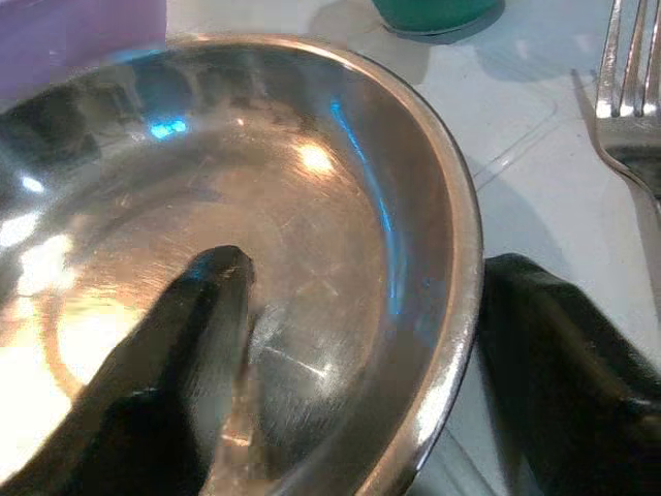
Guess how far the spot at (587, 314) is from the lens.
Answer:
Approximately 2.7 inches.
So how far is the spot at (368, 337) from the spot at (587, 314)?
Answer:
Around 2.0 inches.
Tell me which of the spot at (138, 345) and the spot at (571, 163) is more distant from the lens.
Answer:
The spot at (571, 163), it's more distant.
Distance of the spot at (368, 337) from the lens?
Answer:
Its depth is about 4.1 inches.
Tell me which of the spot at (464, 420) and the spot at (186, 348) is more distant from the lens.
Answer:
The more distant is the spot at (464, 420).
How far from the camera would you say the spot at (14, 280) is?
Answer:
5.6 inches or so.
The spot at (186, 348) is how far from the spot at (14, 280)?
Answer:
Just about 4.6 inches.
